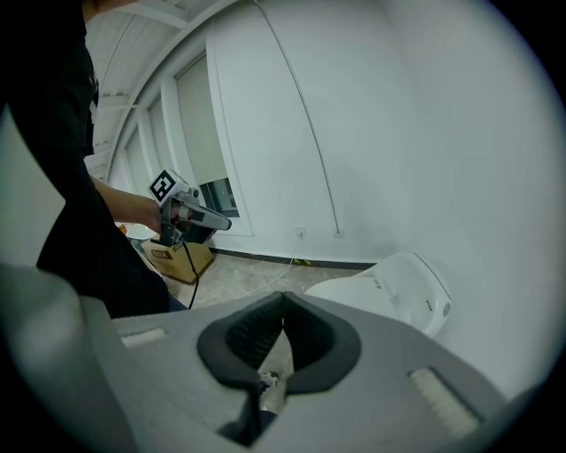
### Checking: how far is the toilet near 395,289 from my camera right now?
A) 0.06 m
B) 0.48 m
C) 0.24 m
D) 0.12 m
B

### I'd like the distance from the camera to the point at 346,112.
A) 0.70 m
B) 1.24 m
A

### the depth at the point at 330,269?
A) 2.21 m
B) 1.29 m
B

### I want to know how far the point at 317,227 is from the camera.
A) 5.20 m
B) 1.92 m
C) 1.17 m
D) 3.16 m
C

### Next, the distance between the toilet near 395,289 and the point at 346,112.
A) 0.32 m
B) 0.59 m
C) 0.17 m
D) 1.09 m
D

